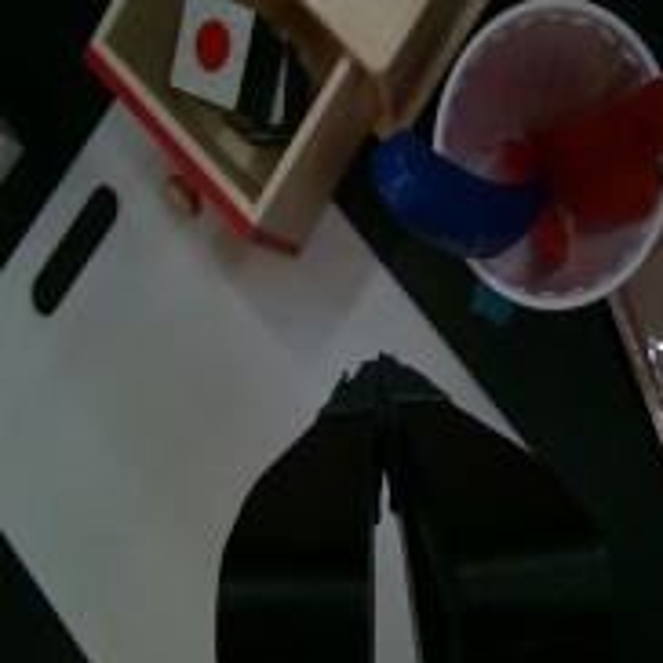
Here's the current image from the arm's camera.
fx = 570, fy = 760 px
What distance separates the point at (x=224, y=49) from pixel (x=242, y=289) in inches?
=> 4.6 in
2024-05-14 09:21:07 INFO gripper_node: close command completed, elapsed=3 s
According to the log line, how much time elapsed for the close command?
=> The close command took 3 s.
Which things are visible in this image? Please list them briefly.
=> The image shows a black gripper, a white board with a slot, a wooden drawer with a red-edged front, a block with a red dot, and a white container holding red and blue objects.
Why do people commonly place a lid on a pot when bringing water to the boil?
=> A lid retains heat, so the water boils sooner.
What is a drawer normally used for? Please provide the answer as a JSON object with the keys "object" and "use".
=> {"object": "drawer", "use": "storing items"}
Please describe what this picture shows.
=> The picture shows a dark gripper above a white board on a black surface, with an open wooden drawer and a white container of red and blue objects nearby.
